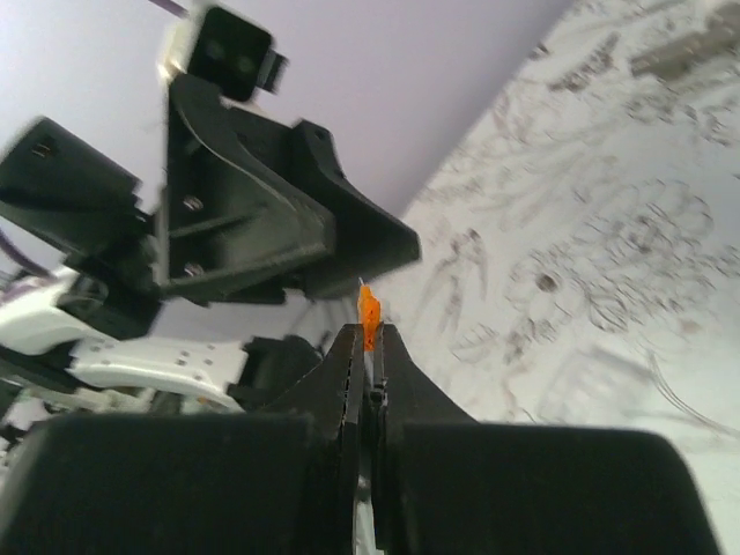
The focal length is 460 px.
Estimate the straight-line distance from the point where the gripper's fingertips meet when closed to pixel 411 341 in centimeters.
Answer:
38.7

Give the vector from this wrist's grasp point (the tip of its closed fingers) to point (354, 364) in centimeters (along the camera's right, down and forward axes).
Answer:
(0.1, 0.1, -4.5)

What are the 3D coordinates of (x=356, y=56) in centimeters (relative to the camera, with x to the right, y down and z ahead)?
(-2.3, -30.6, 61.8)

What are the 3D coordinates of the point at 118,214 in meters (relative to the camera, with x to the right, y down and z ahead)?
(-0.144, -0.037, 0.254)

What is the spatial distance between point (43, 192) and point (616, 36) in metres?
0.568

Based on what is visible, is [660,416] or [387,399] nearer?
[387,399]

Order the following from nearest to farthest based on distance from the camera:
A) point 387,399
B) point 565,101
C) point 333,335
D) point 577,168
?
point 387,399 < point 577,168 < point 565,101 < point 333,335

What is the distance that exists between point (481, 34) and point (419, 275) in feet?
1.155

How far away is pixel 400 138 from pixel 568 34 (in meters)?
0.259

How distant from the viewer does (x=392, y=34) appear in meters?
0.611

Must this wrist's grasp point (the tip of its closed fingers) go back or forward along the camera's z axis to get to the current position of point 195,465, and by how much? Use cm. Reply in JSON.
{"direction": "back", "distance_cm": 11.7}

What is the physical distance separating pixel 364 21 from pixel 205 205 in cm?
51.5

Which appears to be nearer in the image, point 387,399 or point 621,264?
point 387,399

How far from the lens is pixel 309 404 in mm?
82

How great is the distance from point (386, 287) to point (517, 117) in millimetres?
282

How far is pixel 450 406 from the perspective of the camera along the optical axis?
0.083 metres

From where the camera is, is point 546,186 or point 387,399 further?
point 546,186

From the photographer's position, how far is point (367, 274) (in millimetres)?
197

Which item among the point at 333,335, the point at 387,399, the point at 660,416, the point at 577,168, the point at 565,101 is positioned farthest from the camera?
the point at 333,335

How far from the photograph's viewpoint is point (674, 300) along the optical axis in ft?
1.025

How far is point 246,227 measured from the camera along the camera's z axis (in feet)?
0.572

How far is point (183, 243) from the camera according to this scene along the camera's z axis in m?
0.184

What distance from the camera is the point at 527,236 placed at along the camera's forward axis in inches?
18.13

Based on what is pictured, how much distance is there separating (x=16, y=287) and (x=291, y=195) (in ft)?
1.092

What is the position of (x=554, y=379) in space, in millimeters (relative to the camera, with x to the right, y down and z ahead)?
(142, 78, 356)

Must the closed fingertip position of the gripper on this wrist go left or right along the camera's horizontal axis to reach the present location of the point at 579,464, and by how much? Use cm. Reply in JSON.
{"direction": "right", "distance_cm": 2.0}

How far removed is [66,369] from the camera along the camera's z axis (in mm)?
451
